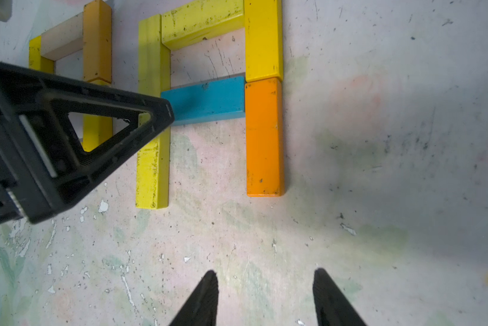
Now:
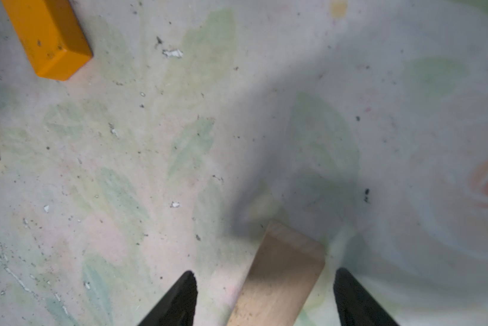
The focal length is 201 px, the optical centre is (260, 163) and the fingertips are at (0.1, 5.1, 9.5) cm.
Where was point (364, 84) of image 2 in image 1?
out of view
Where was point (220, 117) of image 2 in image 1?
[368, 289]
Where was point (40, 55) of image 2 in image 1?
[257, 187]
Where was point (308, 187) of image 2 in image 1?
out of view
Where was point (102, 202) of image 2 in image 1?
[238, 284]
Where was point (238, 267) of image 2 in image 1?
out of view
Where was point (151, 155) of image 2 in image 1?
[297, 279]
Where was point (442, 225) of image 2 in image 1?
out of view
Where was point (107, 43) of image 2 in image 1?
[299, 193]
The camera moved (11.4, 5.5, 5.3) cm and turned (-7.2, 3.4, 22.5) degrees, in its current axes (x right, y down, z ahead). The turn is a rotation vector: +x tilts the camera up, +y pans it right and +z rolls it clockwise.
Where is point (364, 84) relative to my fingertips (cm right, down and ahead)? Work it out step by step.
In image 1: out of view, so can't triangulate
Depth ≈ 8.7 cm
Right of the camera ≈ 4.5 cm
Down from the camera ≈ -3.2 cm
Offset = (right, down, depth) - fingertips = (4.5, -3.2, 8.7) - (0.1, 5.1, 9.5) = (4.4, -8.3, -0.8) cm
Would closing now pinch that exact spot? no
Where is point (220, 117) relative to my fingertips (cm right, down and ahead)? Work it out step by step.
In image 1: (368, 289)
Lens distortion: small
With the camera's turn undone = (368, 289) rotated by (7.2, -3.4, -22.5) degrees = (380, 210)
Shift in x = 380 - 220 = 160 px
Pixels from centre = 380 - 260 = 120 px
Depth = (focal length × move right - pixels from centre × move ahead) / shift = (201 × 11.4 - 120 × 5.3) / 160 = (2291.4 - 636) / 160 = 1655.4 / 160 = 10.3 cm
Right of the camera ≈ -2.0 cm
Down from the camera ≈ -2.2 cm
Offset = (right, down, depth) - fingertips = (-2.0, -2.2, 10.3) - (0.1, 5.1, 9.5) = (-2.1, -7.3, 0.8) cm
Would closing now pinch that exact spot? no
